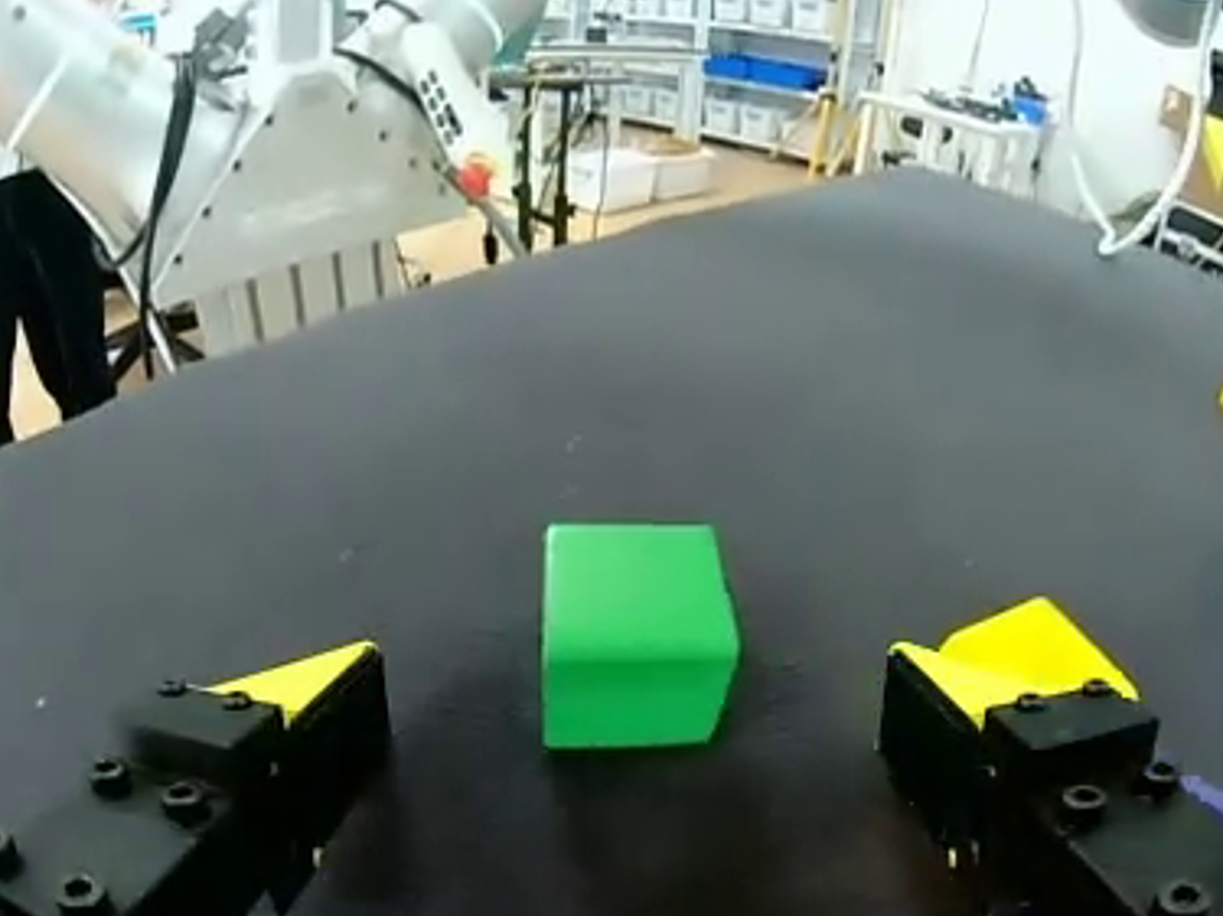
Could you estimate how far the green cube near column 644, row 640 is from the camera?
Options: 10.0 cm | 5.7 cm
10.0 cm
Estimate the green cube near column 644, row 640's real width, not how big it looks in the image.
2.9 cm
